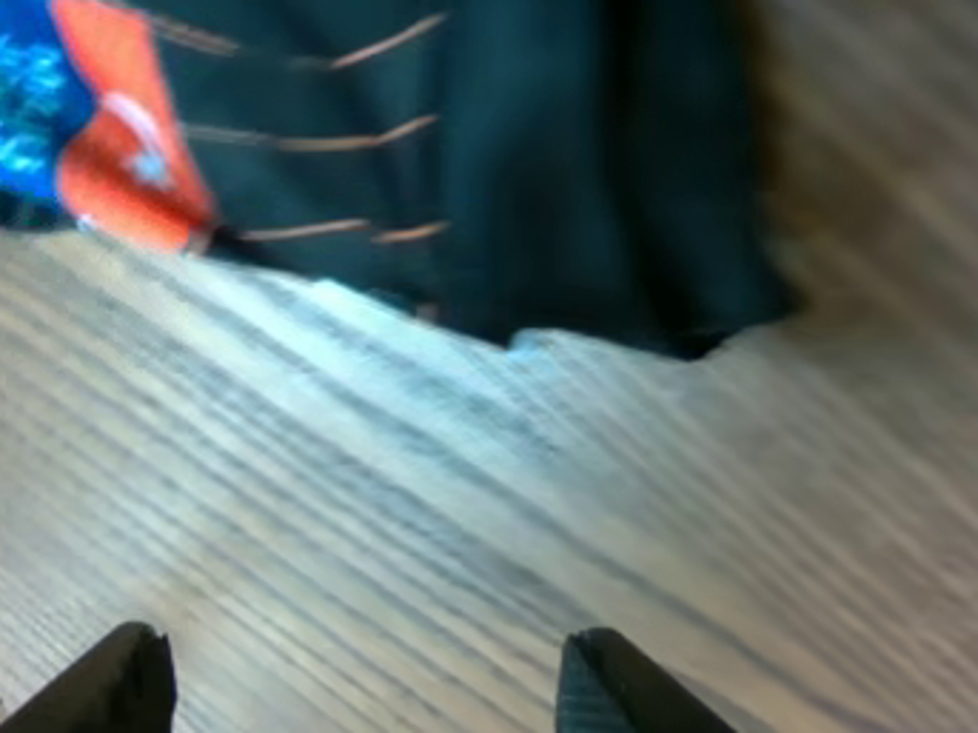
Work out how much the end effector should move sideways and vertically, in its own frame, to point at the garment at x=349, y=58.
0.1 cm to the left, 5.7 cm up
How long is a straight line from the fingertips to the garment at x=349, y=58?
6.4 cm
